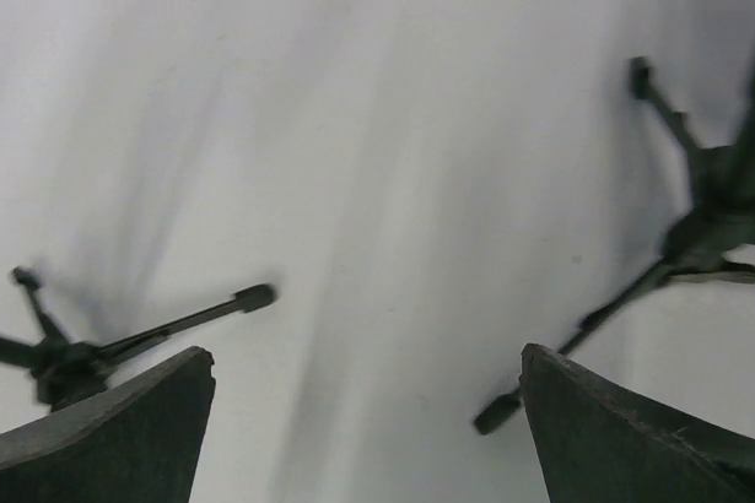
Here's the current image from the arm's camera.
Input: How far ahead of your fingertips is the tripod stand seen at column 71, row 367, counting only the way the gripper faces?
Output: It's 6.7 centimetres.
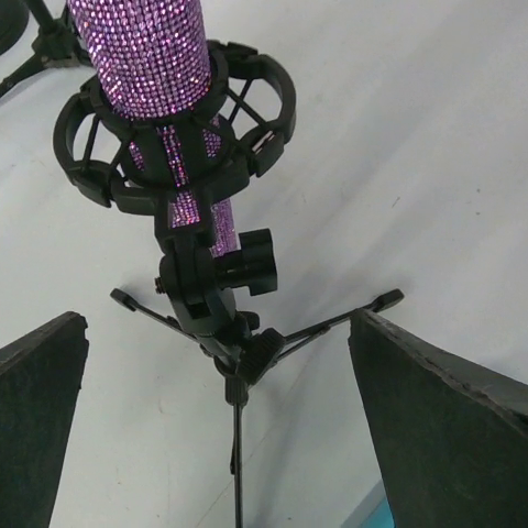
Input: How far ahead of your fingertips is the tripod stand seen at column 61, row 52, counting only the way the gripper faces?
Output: It's 33.2 centimetres.
